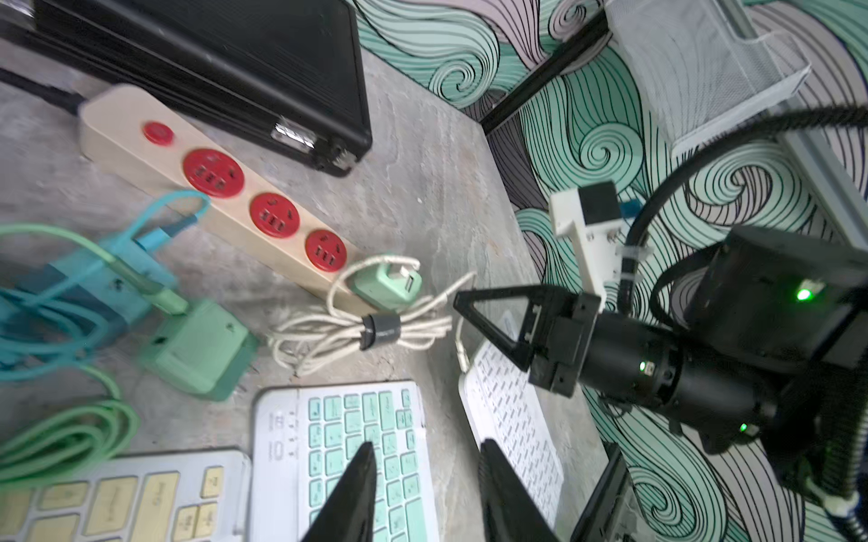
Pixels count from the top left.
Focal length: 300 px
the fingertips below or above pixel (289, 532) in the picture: above
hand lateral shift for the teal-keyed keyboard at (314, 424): 8.3 centimetres left
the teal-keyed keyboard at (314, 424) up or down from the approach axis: down
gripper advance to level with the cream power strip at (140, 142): 14.1 centimetres
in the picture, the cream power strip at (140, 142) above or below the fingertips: above
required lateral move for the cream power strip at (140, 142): left
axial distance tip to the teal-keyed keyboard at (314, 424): 9.2 centimetres
